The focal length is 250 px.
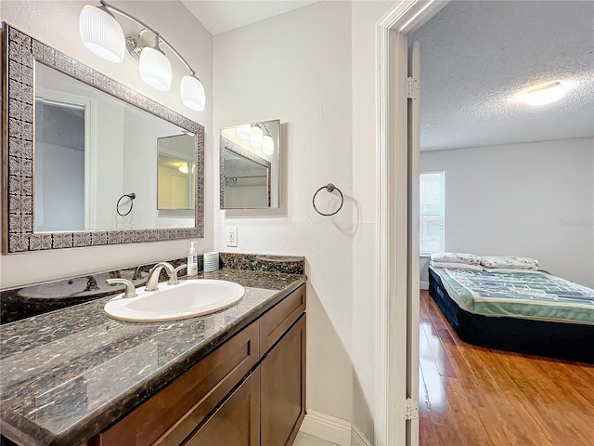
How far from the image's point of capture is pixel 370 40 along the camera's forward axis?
1191 mm

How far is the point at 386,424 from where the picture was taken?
3.55 ft

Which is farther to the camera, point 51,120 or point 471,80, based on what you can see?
point 471,80

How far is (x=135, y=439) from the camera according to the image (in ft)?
1.58

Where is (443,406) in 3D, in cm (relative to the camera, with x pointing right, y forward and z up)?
(98, 166, -122)

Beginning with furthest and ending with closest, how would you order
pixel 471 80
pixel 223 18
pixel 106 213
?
pixel 471 80, pixel 223 18, pixel 106 213

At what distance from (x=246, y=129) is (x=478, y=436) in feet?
7.39

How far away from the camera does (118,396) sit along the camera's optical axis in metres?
0.45

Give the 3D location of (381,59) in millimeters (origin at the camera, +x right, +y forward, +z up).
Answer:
(370, 1081, 714)

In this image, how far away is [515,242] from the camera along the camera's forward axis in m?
4.07

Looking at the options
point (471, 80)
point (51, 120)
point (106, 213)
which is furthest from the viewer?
point (471, 80)

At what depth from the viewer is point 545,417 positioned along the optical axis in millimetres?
1555

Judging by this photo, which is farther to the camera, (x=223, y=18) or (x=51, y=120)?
(x=223, y=18)

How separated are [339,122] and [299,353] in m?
1.27

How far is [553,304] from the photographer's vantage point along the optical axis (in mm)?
2229

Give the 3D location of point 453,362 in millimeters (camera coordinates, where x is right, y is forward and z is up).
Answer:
(1359, 2156, -1214)

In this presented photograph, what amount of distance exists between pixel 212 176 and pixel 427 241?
13.9ft

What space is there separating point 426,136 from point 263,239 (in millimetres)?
3374

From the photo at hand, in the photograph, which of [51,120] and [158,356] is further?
[51,120]

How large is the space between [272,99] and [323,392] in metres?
1.74

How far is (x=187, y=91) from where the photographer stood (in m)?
1.34

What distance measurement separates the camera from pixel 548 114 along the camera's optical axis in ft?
9.61

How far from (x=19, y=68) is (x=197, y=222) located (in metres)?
0.93
